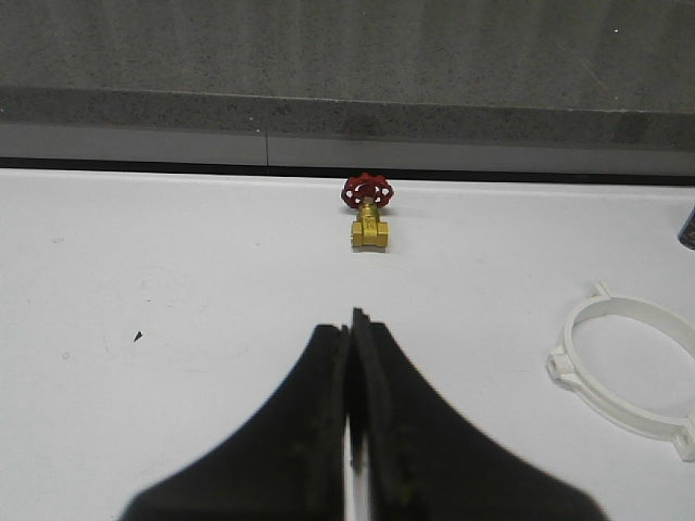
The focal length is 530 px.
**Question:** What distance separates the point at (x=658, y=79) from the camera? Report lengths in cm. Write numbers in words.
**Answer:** sixty-one centimetres

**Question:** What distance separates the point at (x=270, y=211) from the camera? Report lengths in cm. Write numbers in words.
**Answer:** fifty-five centimetres

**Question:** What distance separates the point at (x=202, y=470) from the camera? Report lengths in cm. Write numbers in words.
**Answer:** six centimetres

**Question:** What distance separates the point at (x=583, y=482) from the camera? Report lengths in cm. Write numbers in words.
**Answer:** thirty-five centimetres

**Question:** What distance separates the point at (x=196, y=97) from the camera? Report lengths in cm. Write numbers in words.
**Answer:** fifty-three centimetres

